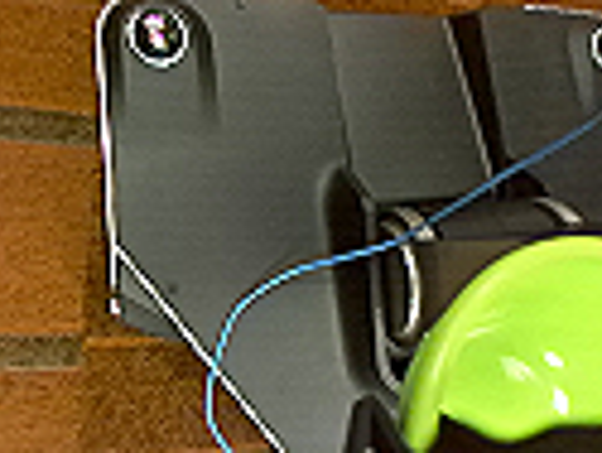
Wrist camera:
the spot at pixel (382, 93) z-depth (cm): 50.3
the spot at pixel (479, 171) distance to camera (cm): 51.8
the spot at pixel (334, 277) distance from lens (cm): 40.7
dist the spot at pixel (320, 26) to the spot at pixel (334, 277) (cm): 26.3
foreground pick, the spot at pixel (60, 228) vs the spot at pixel (320, 26): spot at pixel (320, 26)
sensor-to-spot at pixel (185, 175) distance (cm): 40.6
the spot at pixel (36, 392) depth (from camera) (cm): 63.7
the spot at pixel (185, 175) to the spot at pixel (382, 93) dist (cm): 24.8
